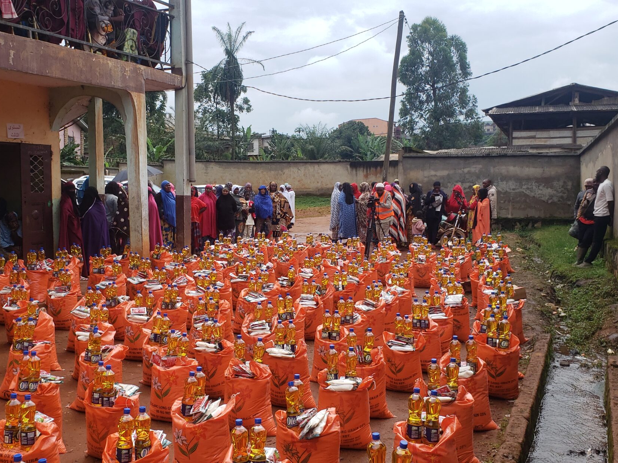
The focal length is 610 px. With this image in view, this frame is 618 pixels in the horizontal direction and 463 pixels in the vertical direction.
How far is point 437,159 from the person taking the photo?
18098 mm

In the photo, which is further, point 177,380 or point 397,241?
point 397,241

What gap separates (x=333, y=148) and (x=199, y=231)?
21.0 metres

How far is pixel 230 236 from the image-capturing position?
1174 centimetres

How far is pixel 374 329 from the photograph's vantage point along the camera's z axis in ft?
19.5

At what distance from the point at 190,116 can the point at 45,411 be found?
24.3ft

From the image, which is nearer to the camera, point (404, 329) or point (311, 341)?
point (404, 329)

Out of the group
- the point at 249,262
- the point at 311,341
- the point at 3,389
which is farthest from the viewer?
the point at 249,262

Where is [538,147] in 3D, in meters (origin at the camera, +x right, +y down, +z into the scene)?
(7.99, -2.94, 21.59)

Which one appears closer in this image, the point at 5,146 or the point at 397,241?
the point at 5,146

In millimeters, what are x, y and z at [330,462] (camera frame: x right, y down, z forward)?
(117, 1239, 3291)

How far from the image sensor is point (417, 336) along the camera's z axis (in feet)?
17.3

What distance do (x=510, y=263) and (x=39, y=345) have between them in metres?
8.89

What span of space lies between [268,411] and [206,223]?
8.13m

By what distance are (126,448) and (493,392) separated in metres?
3.20

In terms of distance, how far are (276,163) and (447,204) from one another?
13089 mm

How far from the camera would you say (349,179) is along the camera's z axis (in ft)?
84.1

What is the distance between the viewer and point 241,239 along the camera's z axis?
34.0 ft

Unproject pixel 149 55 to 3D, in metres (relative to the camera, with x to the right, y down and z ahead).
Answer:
(-2.53, -2.80, 9.63)

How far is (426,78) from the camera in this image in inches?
1303

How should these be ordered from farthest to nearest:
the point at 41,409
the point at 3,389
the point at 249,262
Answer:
the point at 249,262
the point at 3,389
the point at 41,409

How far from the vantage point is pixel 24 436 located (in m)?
2.97

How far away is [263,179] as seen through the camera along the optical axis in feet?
85.3
